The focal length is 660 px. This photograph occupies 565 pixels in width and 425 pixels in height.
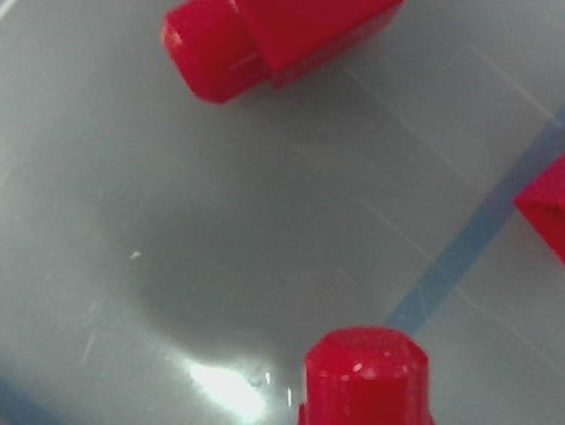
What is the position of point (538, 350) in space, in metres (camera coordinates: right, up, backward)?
(0.081, -0.044, -0.203)

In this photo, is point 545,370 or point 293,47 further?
point 545,370

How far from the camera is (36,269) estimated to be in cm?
19.9

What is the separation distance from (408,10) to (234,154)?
67mm

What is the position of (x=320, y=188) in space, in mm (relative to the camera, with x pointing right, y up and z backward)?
(11, 7, -199)

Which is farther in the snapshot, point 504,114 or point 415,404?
point 504,114

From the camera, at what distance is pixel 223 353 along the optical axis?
0.662ft

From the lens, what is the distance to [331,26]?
16.0 cm

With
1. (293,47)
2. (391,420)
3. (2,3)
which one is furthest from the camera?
(2,3)

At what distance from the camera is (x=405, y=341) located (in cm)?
13.3

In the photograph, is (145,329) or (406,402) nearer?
(406,402)

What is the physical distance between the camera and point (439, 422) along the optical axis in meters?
0.205

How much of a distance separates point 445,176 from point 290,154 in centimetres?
4.8

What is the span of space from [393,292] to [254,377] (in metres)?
0.051

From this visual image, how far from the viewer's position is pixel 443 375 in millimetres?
203

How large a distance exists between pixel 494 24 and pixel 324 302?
0.098 m

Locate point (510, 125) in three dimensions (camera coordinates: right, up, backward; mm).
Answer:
(70, 26, -198)

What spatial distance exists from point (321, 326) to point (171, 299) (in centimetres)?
4.7

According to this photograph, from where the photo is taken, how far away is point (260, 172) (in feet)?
0.651

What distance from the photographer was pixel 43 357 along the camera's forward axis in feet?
0.660

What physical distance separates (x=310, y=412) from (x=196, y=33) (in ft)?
0.304

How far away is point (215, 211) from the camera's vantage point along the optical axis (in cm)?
19.9

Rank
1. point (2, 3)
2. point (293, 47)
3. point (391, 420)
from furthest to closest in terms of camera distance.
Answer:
point (2, 3) → point (293, 47) → point (391, 420)
